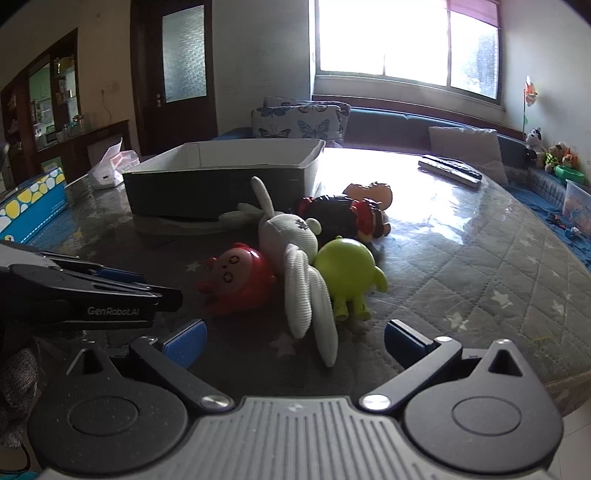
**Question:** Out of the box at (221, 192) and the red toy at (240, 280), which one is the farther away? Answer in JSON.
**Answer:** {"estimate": "box"}

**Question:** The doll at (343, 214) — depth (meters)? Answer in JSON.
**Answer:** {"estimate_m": 0.264}

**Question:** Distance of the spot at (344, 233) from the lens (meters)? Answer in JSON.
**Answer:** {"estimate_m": 0.264}

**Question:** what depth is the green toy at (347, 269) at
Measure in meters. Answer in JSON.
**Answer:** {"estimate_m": 0.198}

